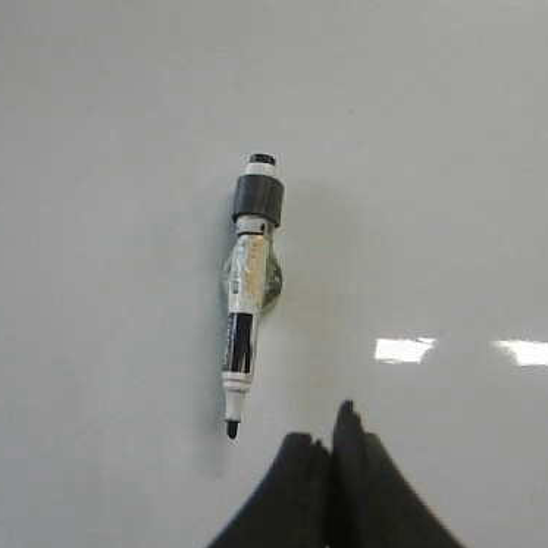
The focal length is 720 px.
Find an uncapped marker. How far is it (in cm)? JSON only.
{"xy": [249, 301], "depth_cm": 32.3}
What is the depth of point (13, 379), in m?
0.365
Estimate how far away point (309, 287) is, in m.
0.375
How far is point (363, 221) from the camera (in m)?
0.380
